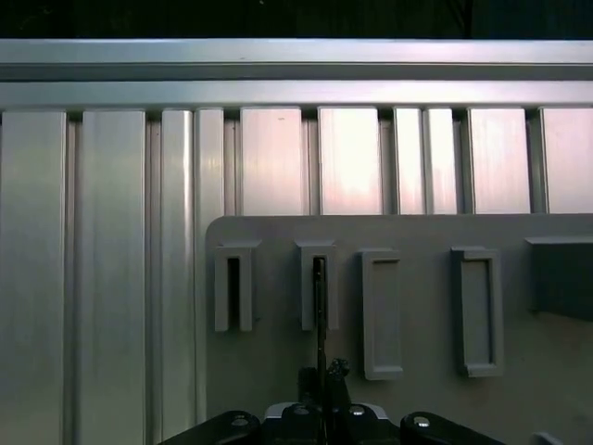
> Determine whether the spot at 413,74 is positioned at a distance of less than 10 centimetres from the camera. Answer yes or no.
no
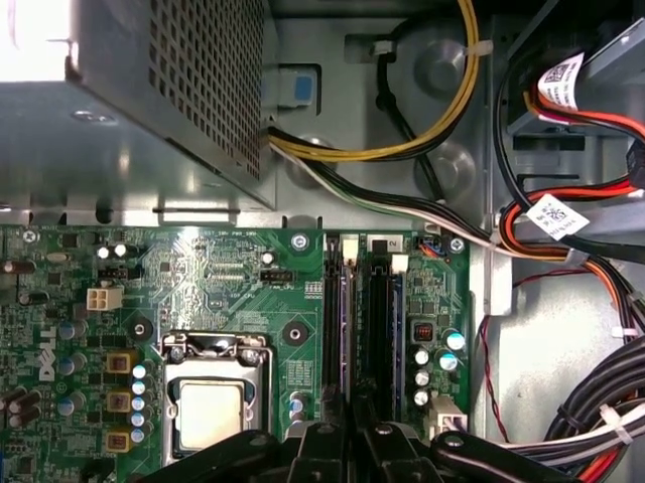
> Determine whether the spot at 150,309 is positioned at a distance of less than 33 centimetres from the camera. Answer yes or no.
yes
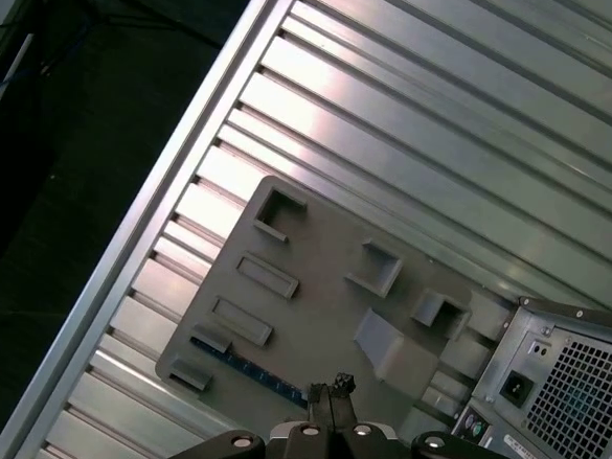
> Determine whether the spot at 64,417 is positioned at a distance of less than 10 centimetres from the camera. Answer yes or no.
no
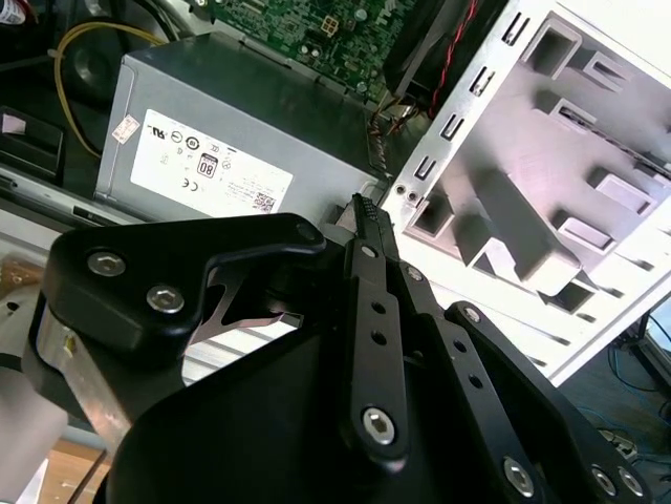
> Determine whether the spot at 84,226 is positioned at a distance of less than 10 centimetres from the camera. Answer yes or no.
no
